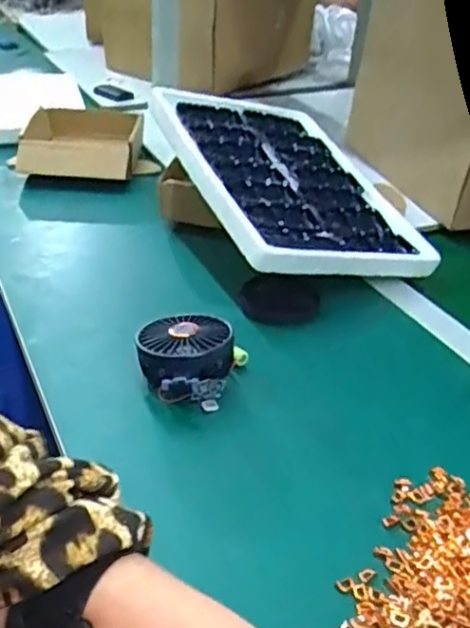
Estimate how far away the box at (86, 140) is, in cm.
101.0
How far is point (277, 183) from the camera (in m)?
0.757
